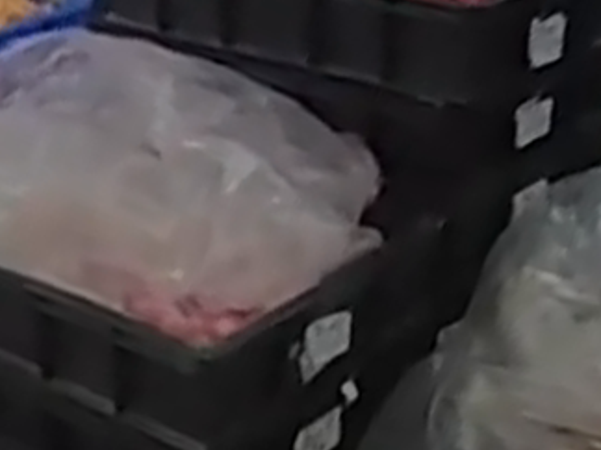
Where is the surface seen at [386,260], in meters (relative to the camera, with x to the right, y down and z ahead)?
(0.094, 0.038, 1.569)

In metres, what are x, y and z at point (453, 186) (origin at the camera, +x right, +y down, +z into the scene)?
(0.177, -0.045, 1.668)

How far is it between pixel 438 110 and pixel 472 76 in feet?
0.187

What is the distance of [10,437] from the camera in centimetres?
156.2

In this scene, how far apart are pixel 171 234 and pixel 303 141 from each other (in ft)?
0.757

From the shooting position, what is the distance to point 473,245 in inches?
66.03

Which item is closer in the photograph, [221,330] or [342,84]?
[221,330]

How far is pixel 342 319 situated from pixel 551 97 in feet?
1.524

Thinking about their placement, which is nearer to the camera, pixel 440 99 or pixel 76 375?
pixel 76 375

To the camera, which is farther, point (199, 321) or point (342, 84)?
point (342, 84)

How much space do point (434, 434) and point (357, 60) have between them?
0.450 metres

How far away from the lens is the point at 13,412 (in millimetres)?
1540

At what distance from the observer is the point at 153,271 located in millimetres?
1451

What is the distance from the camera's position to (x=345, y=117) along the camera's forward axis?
1675 millimetres

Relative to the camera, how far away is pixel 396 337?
5.361 feet

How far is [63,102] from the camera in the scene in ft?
5.830

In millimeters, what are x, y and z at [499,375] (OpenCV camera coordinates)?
(216, 163, 1555)

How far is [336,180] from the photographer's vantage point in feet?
5.295

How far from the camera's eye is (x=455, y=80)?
162.8 centimetres

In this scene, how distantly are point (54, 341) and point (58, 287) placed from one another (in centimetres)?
5.7

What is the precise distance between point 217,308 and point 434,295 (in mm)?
316
